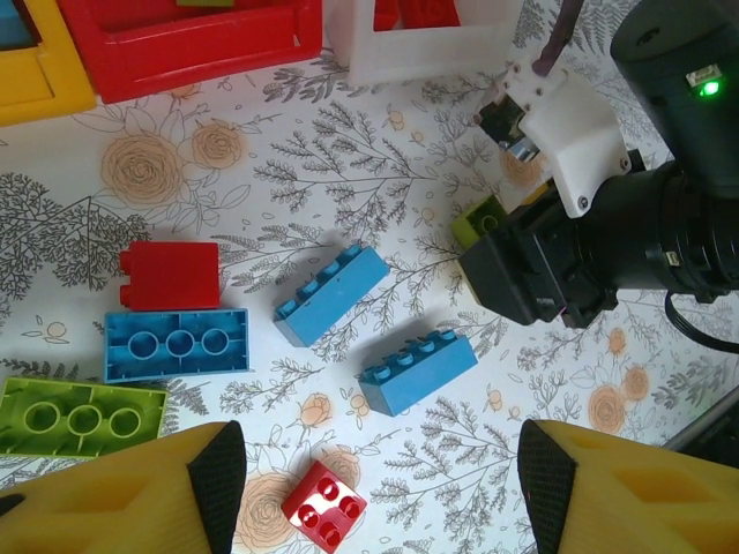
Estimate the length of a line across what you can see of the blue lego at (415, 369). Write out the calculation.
Actual span ≈ 6.8 cm
Edges: (367, 401), (465, 338)
Span in the image = √((465 − 367)² + (401 − 338)²) = 117 px
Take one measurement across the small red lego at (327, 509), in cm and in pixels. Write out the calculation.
Actual span ≈ 3.7 cm
Edges: (296, 485), (351, 529)
Span in the image = √((351 − 296)² + (529 − 485)²) = 70 px
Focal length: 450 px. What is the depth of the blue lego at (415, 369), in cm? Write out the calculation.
Depth = focal length × actual span / span in the image = 450 × 6.8 / 117 = 26.2 cm
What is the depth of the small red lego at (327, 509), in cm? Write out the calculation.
Depth = focal length × actual span / span in the image = 450 × 3.7 / 70 = 23.8 cm
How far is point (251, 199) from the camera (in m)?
0.259
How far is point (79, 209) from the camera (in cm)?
22.4
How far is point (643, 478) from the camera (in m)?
0.069
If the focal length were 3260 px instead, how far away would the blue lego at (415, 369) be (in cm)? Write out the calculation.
Depth = focal length × actual span / span in the image = 3260 × 6.8 / 117 = 189.5 cm
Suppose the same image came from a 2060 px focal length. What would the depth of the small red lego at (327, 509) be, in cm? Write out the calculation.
Depth = focal length × actual span / span in the image = 2060 × 3.7 / 70 = 108.9 cm
